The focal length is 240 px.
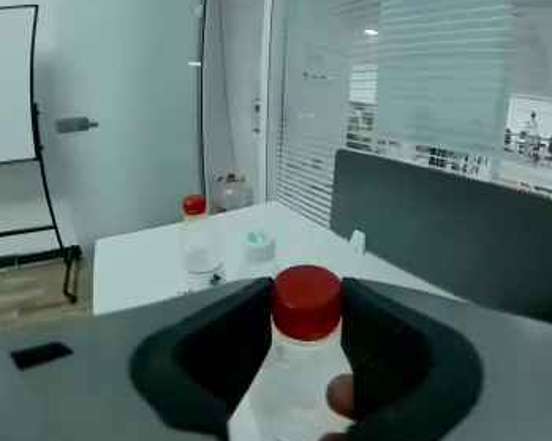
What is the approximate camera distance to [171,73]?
1302 millimetres

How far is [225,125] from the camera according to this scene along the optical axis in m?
1.910

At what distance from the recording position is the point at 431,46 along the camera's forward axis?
0.351 m

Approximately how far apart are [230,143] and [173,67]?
82.2 centimetres

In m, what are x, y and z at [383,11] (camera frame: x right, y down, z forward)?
(0.254, -0.491, 0.392)

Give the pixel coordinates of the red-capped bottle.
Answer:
[298,389]

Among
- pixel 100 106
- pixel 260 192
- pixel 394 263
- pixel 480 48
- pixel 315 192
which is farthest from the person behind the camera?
pixel 100 106

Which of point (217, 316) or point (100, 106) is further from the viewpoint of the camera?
point (100, 106)

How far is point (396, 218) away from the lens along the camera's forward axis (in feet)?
1.617

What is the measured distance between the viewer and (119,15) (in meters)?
0.944

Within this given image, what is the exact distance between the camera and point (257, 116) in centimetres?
200.9

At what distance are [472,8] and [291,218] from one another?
0.733 metres

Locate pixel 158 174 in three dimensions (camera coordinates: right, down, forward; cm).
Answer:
(-79.0, -27.9, 151.9)

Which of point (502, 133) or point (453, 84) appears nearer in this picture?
point (502, 133)

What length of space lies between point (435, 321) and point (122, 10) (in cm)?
178.9

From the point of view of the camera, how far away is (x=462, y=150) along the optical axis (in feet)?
1.267

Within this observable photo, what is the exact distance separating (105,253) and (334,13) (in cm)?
90.2

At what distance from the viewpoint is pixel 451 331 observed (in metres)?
0.056
